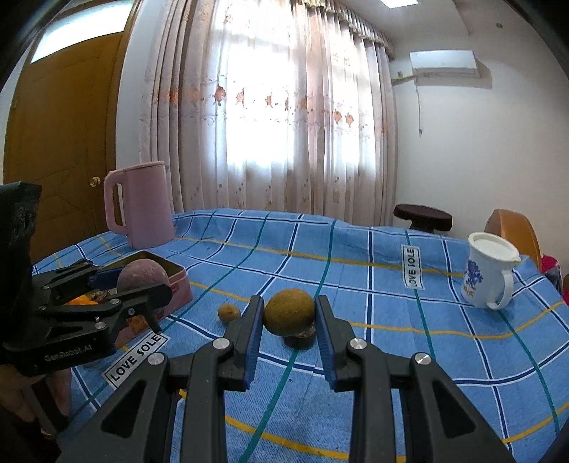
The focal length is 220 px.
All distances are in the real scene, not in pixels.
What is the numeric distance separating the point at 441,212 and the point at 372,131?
1.055m

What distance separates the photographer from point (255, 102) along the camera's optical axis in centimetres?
115.0

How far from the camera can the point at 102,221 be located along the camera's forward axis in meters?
0.872

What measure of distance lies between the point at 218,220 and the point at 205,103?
91.1cm

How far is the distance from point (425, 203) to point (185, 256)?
247.0cm

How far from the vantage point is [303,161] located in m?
1.429

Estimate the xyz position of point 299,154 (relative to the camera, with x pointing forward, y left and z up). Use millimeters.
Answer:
(1413, -88, 625)

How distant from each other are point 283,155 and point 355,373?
58.41 inches

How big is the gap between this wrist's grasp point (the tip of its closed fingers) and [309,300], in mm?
22

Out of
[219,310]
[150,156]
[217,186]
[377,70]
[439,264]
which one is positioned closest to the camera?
[219,310]

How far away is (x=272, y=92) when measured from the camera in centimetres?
117.3

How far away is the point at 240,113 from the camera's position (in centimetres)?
111.5

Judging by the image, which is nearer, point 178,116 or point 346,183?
point 178,116

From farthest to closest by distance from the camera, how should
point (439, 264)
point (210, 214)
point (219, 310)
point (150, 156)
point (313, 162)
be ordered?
point (313, 162) > point (150, 156) > point (210, 214) > point (439, 264) > point (219, 310)

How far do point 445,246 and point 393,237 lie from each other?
112 millimetres

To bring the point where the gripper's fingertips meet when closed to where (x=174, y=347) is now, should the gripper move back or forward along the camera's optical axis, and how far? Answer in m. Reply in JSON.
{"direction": "forward", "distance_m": 0.070}

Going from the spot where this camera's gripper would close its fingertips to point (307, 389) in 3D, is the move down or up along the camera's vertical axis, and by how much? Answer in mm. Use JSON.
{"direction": "down", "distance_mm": 90}

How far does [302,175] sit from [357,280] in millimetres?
1249

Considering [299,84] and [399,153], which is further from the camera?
[399,153]

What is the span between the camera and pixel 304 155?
1.410 metres

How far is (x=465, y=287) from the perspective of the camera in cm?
26.0

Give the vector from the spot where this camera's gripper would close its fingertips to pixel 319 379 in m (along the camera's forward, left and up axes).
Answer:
(0.042, -0.029, -0.086)

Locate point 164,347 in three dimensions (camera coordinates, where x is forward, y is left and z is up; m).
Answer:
(0.196, 0.136, -0.114)

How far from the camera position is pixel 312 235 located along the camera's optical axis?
43.2cm

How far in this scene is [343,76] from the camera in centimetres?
144.1

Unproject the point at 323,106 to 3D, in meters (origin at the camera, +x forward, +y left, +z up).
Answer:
(1.399, -0.277, 1.049)

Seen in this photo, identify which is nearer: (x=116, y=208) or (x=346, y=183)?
(x=116, y=208)
